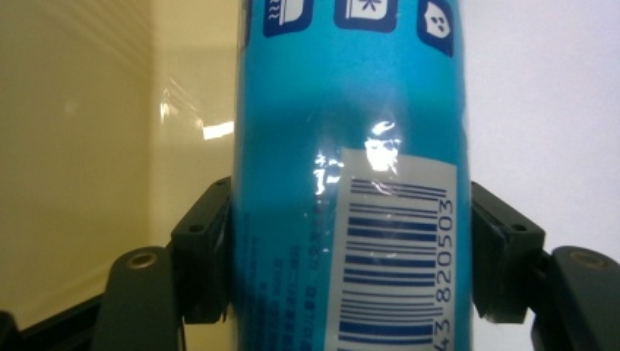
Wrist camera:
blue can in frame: yes
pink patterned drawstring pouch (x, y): can't see any pink patterned drawstring pouch
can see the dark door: no
